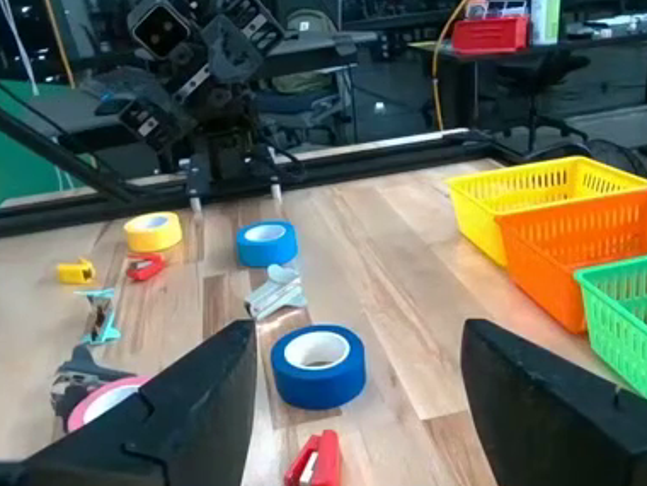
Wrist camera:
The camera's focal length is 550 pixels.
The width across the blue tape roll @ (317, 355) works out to 6 cm.
